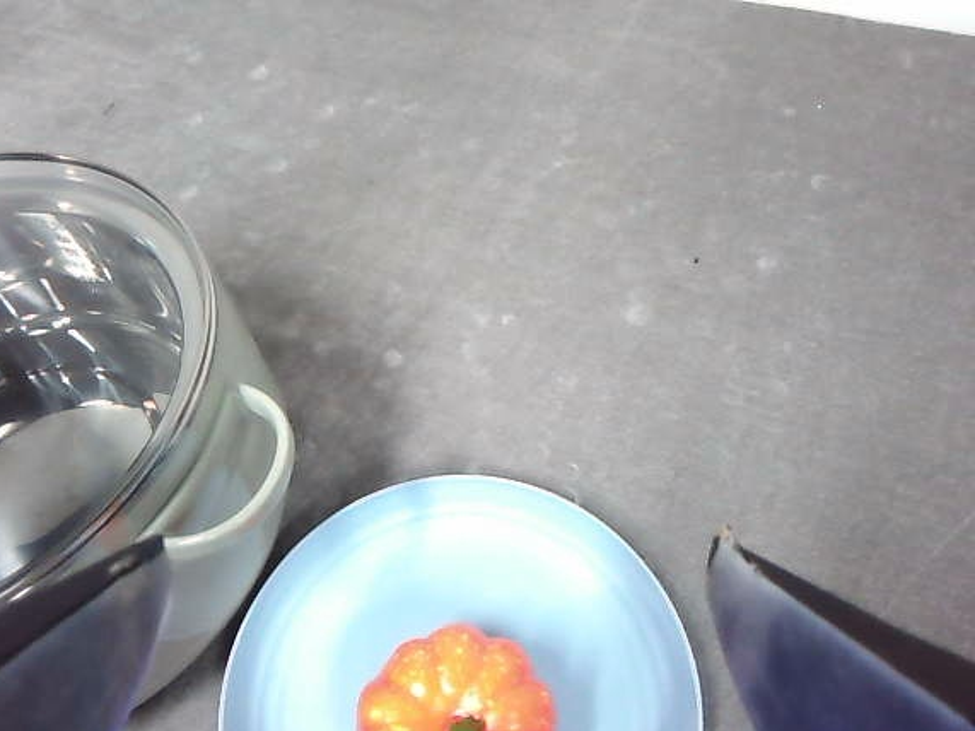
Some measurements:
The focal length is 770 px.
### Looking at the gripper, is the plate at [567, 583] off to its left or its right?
Right

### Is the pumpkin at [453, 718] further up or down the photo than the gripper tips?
Down

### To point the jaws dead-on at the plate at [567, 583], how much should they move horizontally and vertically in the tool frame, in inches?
2.3 inches right and 5.3 inches down

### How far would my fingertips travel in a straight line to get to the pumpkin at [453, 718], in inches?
6.8 inches

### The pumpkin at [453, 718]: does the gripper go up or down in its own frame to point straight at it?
Down

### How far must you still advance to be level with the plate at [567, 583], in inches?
7.5 inches

